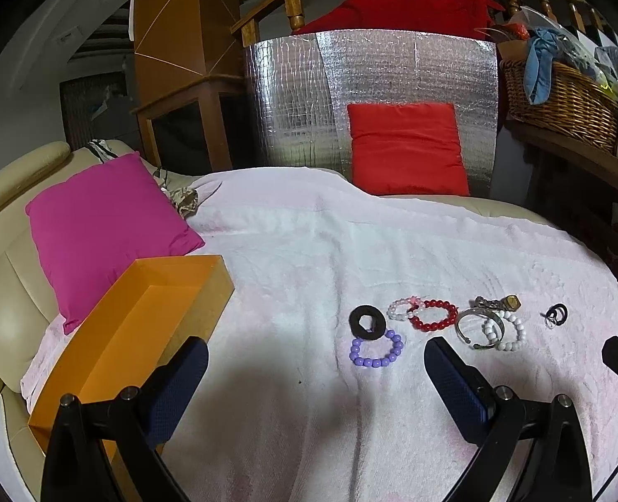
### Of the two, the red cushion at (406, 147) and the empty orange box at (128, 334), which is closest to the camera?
The empty orange box is nearer.

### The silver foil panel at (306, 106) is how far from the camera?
Close to 90.2 centimetres.

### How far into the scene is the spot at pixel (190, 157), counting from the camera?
The depth is 90.2 centimetres.

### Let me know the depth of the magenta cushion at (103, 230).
Depth: 40.8 centimetres.

